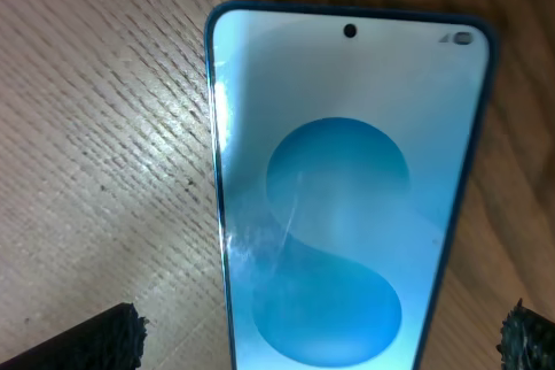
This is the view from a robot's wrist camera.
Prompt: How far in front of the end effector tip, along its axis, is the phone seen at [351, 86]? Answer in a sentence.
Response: Depth-wise, along the approach, the phone seen at [351, 86] lies in front of the fingers by 3 cm.

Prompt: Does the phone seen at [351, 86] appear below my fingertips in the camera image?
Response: No.

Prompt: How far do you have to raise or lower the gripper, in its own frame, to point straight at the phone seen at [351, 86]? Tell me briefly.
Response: The gripper should go 5 cm up.

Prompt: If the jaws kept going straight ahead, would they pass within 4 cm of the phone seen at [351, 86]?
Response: no

